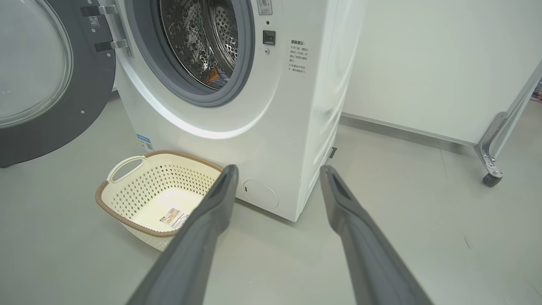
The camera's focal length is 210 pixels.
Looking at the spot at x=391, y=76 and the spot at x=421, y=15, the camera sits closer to the spot at x=421, y=15.
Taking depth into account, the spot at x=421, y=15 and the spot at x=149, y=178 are 0.971 m apart.
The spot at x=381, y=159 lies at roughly 0.794 m from the camera.
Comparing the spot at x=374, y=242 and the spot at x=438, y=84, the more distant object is the spot at x=438, y=84.
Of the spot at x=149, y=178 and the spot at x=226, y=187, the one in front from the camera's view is the spot at x=226, y=187.
